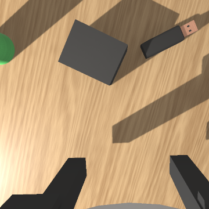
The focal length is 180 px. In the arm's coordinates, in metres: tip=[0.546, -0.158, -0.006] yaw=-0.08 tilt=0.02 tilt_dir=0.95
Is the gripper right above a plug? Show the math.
Plug: at (167, 39)
Spot straight below the gripper: (127, 154)
Gap right in the image ≈ 0.032 m
Gap up in the image ≈ 0.093 m
Image right, in the arm's axes = (cos(yaw), sin(yaw)) = (cos(-0.08), sin(-0.08)) = (0.997, -0.080)
Image up, in the arm's axes = (-sin(yaw), cos(yaw)) = (0.080, 0.997)
Move = gap right × image right + gap up × image up = 0.032 × (0.997, -0.080) + 0.093 × (0.080, 0.997) = (0.039, 0.090) m
New position = tip + move = (0.546, -0.158) + (0.039, 0.090) = (0.585, -0.068) m
Distance to move = √(0.039² + 0.090²) = 0.098 m
Lined up (within 0.02 m)? 0.098 ≥ 0.02, so no
